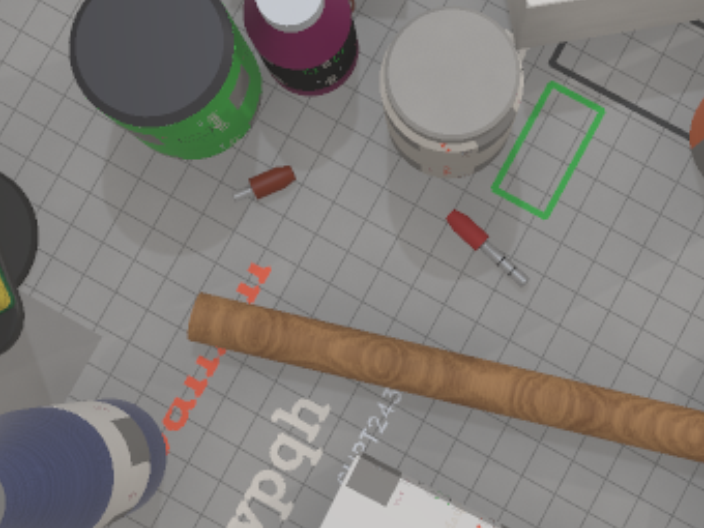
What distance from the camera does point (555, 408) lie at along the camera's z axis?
0.67 metres

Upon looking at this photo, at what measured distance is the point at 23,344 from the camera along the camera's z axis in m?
0.71

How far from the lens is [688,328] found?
2.271 feet

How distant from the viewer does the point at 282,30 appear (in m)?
0.61

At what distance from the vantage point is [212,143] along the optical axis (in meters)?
0.68

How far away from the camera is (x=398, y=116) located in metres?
0.60

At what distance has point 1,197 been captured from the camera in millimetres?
710

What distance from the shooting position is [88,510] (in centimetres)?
56.1

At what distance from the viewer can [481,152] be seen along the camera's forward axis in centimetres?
62.8
